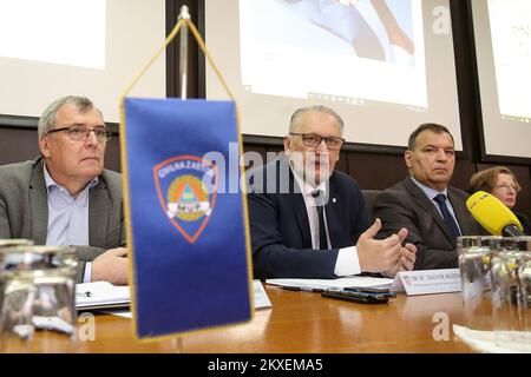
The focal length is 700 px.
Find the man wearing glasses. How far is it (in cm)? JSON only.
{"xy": [315, 210], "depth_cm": 248.8}
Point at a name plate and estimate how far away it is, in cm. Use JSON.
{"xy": [427, 282], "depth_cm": 168.8}
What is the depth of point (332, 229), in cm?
246.3
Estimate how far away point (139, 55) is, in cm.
292.1
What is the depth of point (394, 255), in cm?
188.6
